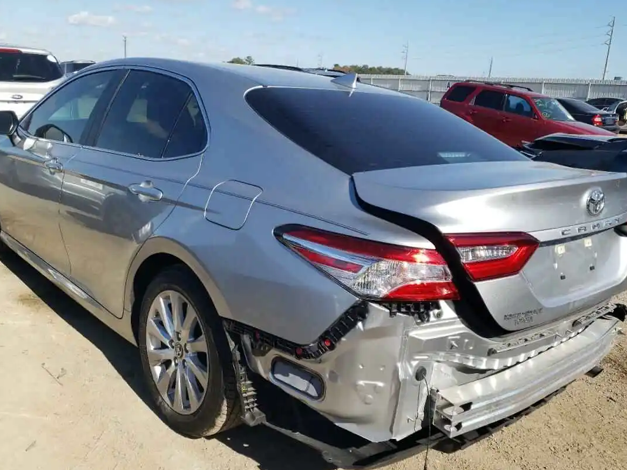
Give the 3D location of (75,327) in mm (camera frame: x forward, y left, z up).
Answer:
(4119, 1567, -610)

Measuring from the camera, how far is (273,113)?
2.73 m

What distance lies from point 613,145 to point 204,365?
20.4ft

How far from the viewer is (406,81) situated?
126ft

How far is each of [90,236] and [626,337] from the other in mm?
3531

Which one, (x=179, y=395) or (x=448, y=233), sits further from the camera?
(x=179, y=395)

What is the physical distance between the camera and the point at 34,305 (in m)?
4.45

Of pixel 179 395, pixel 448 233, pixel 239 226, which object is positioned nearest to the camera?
pixel 448 233

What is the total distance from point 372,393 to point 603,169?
5990 mm

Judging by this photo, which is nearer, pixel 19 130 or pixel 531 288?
pixel 531 288

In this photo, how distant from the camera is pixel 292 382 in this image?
7.32 ft

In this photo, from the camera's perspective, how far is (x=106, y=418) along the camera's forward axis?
307 centimetres

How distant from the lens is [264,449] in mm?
2886

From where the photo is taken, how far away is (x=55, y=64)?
9474mm

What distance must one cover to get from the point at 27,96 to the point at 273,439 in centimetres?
746

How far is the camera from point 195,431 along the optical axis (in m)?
2.80

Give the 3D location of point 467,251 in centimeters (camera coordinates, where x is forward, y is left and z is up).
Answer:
(205, -51, -5)

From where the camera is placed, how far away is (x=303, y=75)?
339cm

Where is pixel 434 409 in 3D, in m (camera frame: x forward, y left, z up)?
(2.10, -0.41, -0.59)

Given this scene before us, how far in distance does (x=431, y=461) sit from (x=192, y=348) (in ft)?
3.96

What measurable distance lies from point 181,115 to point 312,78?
0.76 m

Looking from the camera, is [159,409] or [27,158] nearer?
[159,409]

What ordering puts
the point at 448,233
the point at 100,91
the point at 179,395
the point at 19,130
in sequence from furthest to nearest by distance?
the point at 19,130 > the point at 100,91 > the point at 179,395 > the point at 448,233
